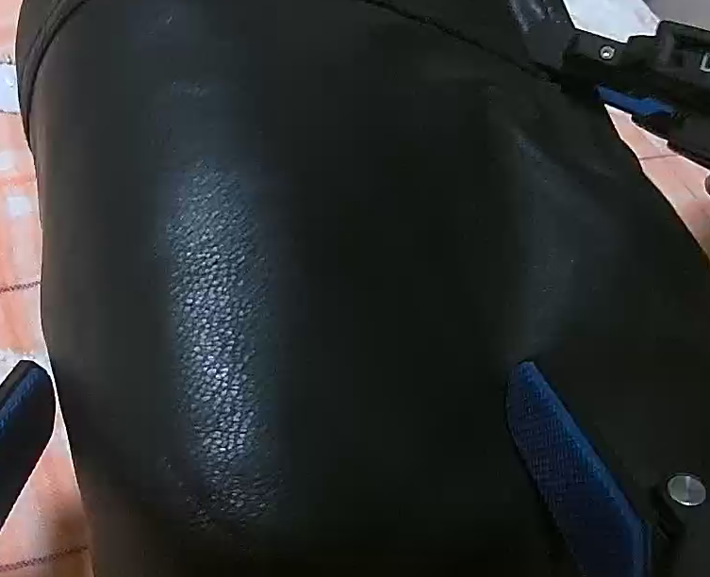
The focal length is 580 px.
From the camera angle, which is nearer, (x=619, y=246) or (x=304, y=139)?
(x=304, y=139)

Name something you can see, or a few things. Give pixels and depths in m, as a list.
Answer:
- black leather garment (278, 198): 0.105 m

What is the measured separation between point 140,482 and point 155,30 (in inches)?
3.59

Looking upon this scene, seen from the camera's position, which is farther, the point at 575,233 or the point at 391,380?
the point at 575,233

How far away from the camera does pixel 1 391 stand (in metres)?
0.091

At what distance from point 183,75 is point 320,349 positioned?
0.198ft

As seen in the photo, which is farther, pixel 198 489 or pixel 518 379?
pixel 518 379

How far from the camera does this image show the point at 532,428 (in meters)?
0.106

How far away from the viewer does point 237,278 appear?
9.8cm

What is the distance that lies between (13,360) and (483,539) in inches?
5.04

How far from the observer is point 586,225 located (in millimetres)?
149

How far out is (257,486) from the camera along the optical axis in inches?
3.44

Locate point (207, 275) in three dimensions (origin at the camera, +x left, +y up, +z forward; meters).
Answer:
(0.025, 0.002, 0.097)

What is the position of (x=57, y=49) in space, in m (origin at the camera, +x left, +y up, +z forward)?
(0.071, 0.056, 0.117)

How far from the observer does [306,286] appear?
0.103 meters

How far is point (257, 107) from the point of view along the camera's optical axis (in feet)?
0.362

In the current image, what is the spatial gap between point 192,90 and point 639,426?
132 millimetres

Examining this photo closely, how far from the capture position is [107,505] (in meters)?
0.094
